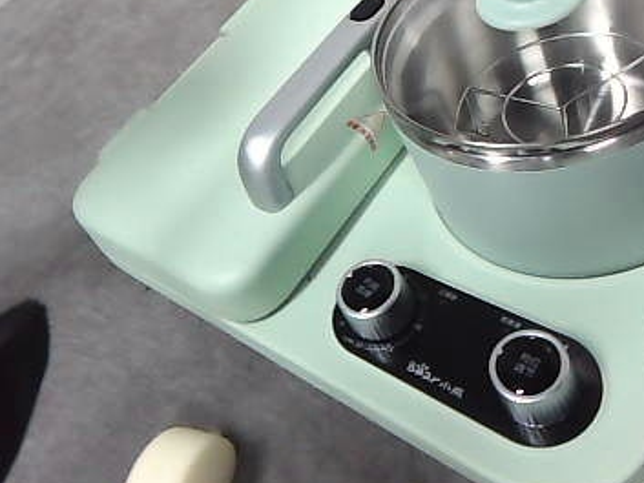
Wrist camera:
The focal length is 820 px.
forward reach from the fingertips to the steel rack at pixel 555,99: 9.8 in.
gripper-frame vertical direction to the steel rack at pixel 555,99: Down.
